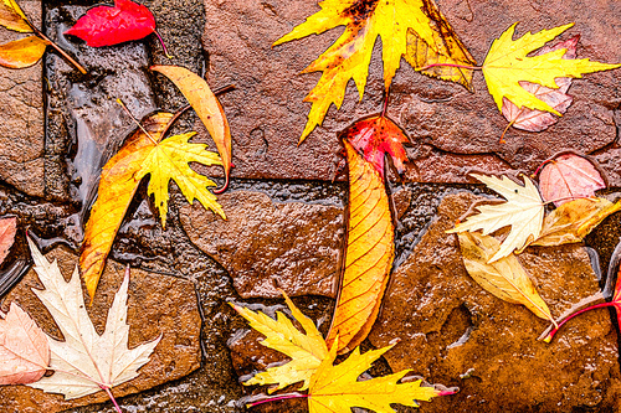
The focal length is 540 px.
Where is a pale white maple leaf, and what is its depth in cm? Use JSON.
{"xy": [82, 337], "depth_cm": 25.5}
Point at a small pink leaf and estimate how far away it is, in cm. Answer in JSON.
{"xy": [543, 94], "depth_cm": 26.6}
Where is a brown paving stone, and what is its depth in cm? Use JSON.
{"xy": [271, 243], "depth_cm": 26.7}
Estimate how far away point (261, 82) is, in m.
0.269
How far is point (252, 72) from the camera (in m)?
0.269
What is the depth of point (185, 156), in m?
0.264
